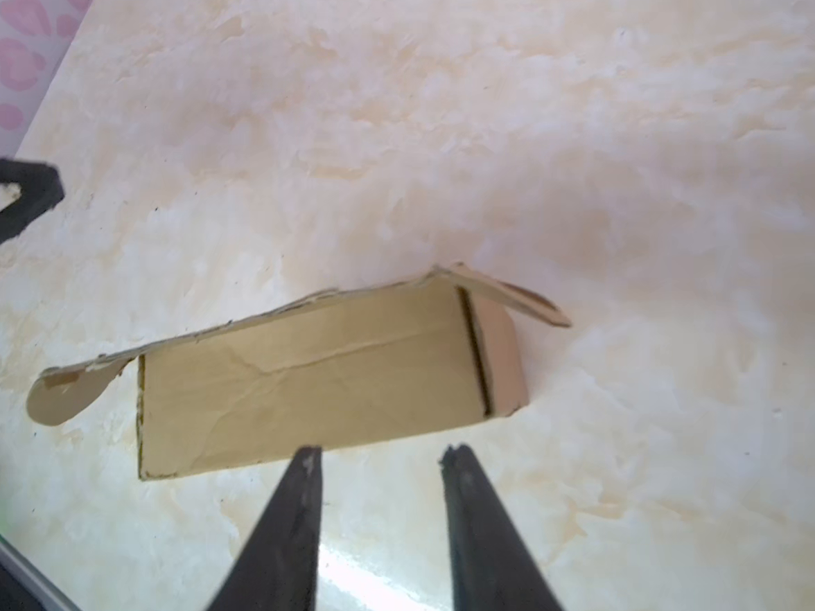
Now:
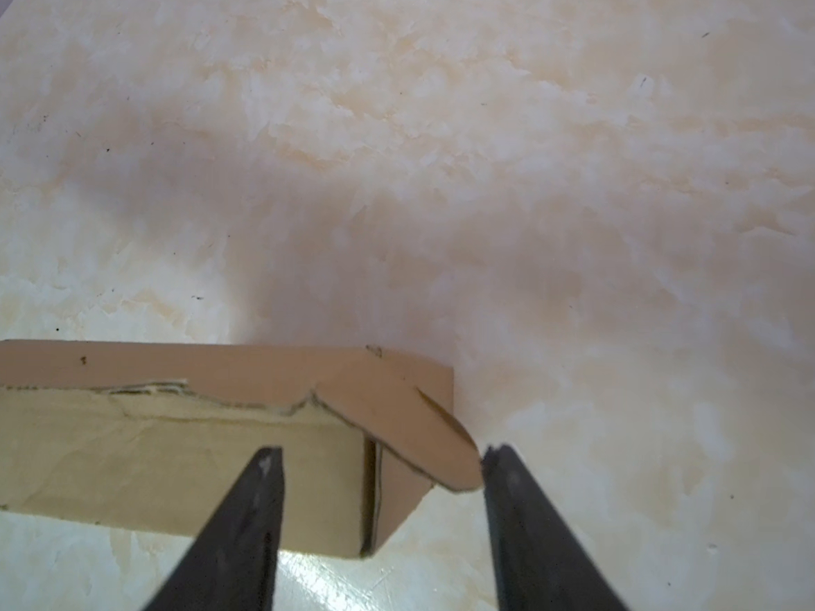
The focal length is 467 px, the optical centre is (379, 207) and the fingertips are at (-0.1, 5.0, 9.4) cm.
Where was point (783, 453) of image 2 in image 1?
out of view
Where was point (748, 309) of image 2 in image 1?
[759, 200]
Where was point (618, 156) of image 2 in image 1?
[615, 101]
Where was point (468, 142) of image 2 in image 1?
[479, 122]
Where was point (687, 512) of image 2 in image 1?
[748, 387]
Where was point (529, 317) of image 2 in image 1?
[569, 256]
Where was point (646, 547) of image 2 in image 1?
[720, 427]
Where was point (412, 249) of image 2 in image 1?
[450, 225]
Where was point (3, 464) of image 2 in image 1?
[165, 442]
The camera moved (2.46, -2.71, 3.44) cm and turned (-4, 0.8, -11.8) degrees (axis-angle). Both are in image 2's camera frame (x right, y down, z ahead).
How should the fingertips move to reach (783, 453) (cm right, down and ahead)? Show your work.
Match in image 1: out of view, so can't triangulate
Depth by eye ≈ 22.2 cm
Right of the camera ≈ 19.3 cm
Down from the camera ≈ 11.0 cm
From the fingertips = (right, down, depth) - fingertips = (19.3, 11.0, 22.2) - (-0.1, 5.0, 9.4) = (19.4, 6.0, 12.8) cm
Would closing now pinch that exact spot? no
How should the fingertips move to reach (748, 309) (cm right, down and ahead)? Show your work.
Match in image 1: (759, 200)
Lens distortion: small, but non-square pixels can throw off triangulation
Depth by eye ≈ 24.5 cm
Right of the camera ≈ 19.4 cm
Down from the camera ≈ 5.0 cm
From the fingertips = (right, down, depth) - fingertips = (19.4, 5.0, 24.5) - (-0.1, 5.0, 9.4) = (19.5, 0.0, 15.1) cm
Would closing now pinch that exact spot? no
